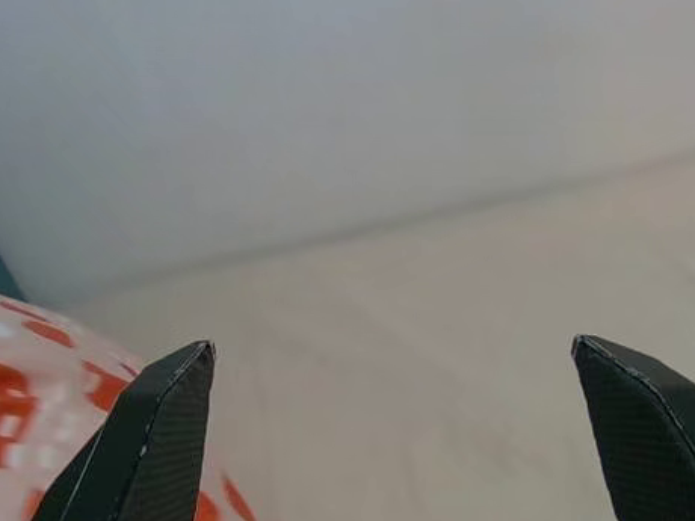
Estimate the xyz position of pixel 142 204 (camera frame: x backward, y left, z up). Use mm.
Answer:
(-851, 286, 78)

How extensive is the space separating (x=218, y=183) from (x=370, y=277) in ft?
0.813

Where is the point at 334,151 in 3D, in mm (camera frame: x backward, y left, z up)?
(-845, 18, 150)

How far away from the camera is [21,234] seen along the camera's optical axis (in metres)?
0.859

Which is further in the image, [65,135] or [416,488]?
[65,135]

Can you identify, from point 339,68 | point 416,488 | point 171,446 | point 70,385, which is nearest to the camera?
point 171,446

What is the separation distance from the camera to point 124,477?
0.238 feet

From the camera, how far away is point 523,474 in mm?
538

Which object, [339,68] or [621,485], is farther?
[339,68]

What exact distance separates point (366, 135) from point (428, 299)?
24.1 cm

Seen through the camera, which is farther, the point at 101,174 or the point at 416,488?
the point at 101,174

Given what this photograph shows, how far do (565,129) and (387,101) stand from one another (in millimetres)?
255

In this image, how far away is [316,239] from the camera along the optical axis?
89.5cm

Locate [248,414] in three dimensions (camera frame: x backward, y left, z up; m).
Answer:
(-0.663, 0.108, -0.168)

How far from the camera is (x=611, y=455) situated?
10.1 cm

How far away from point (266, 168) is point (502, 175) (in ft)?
1.098

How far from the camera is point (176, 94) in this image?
800mm

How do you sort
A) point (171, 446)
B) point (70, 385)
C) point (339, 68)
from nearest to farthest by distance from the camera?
1. point (171, 446)
2. point (70, 385)
3. point (339, 68)

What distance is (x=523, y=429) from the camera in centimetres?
58.0

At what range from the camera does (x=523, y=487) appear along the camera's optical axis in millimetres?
528

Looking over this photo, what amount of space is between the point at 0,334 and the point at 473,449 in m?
0.409

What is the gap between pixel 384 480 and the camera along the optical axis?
55.6cm

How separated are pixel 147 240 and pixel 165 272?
0.179 ft
